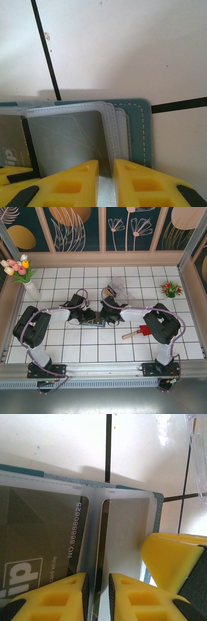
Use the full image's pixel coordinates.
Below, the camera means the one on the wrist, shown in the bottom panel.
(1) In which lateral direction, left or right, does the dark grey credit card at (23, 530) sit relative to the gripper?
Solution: left
